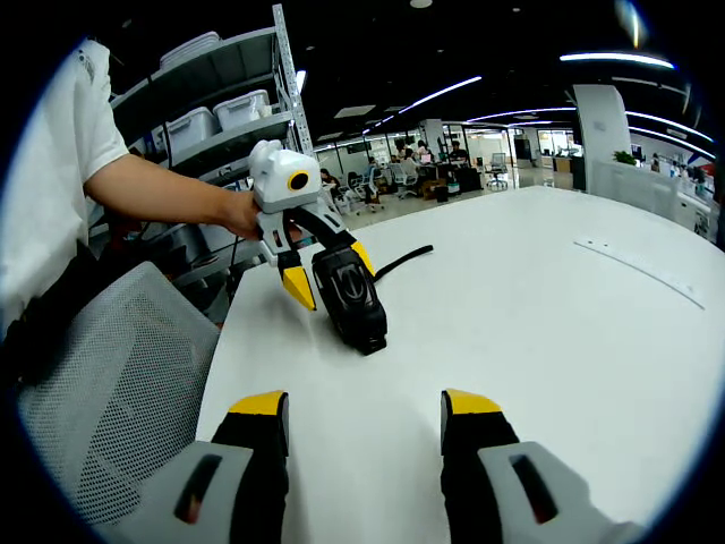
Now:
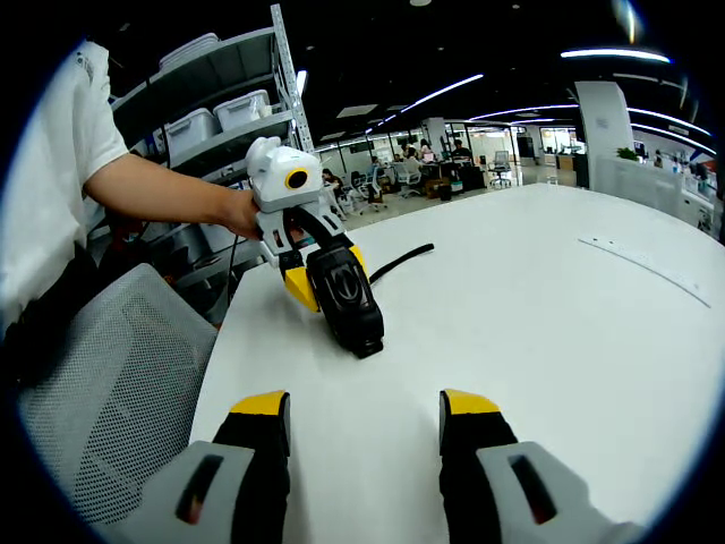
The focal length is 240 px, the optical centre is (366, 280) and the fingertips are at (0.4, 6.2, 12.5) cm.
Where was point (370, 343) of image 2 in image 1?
[374, 340]
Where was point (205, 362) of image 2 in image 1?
[208, 361]
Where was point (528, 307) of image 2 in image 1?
[525, 308]
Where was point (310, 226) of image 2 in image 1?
[313, 226]
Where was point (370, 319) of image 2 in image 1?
[374, 317]
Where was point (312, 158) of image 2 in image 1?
[312, 160]
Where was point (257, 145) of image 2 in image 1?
[259, 148]
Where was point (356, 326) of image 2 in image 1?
[360, 325]
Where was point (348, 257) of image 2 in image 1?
[353, 258]
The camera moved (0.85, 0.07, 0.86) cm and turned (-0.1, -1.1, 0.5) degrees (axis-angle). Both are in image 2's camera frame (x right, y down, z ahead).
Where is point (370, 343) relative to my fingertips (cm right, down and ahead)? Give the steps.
In image 1: (374, 340)
Lens distortion: small
With the camera's turn undone = (374, 340) rotated by (0.1, 1.1, -0.5) degrees = (379, 340)
Parallax in x = 379 - 370 = 9 px, too small to triangulate
Estimated depth ~ 20.0 cm
Right of the camera ~ 0.3 cm
Down from the camera ~ 5.4 cm
Offset = (right, down, depth) - fingertips = (0.3, 5.4, 20.0) - (0.4, 6.2, 12.5) = (-0.1, -0.8, 7.5) cm
Between the fingers? no
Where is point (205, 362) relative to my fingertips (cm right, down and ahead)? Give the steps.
In image 1: (208, 361)
Lens distortion: too large to triangulate
Estimated depth ~ 25.6 cm
Right of the camera ~ -21.7 cm
Down from the camera ~ 11.0 cm
Offset = (right, down, depth) - fingertips = (-21.7, 11.0, 25.6) - (0.4, 6.2, 12.5) = (-22.1, 4.8, 13.1) cm
Between the fingers? no
